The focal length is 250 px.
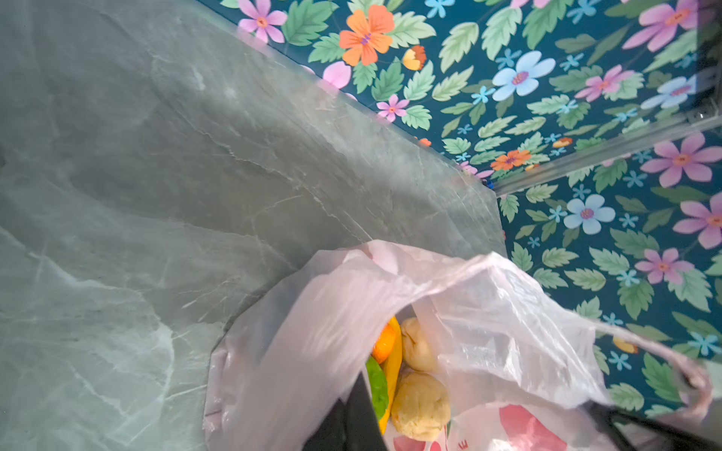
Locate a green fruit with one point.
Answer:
[377,386]

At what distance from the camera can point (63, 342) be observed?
0.548 feet

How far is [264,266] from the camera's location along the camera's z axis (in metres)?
0.262

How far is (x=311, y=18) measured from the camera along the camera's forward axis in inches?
12.84

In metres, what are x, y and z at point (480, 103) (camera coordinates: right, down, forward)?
(0.248, -0.217, 0.468)

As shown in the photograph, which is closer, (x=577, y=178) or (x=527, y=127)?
(x=527, y=127)

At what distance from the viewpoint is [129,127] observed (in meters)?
0.217

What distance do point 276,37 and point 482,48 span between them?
0.298 metres

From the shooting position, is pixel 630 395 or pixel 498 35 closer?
pixel 498 35

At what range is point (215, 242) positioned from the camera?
0.781ft

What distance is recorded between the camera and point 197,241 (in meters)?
0.230

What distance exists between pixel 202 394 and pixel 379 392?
0.505ft

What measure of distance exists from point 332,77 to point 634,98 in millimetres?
557

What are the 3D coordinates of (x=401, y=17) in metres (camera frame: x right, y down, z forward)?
(0.071, -0.257, 0.328)

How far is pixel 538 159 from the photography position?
642mm

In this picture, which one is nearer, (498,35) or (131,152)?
(131,152)

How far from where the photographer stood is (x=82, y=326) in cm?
17.4

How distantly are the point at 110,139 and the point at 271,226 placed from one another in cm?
14.7
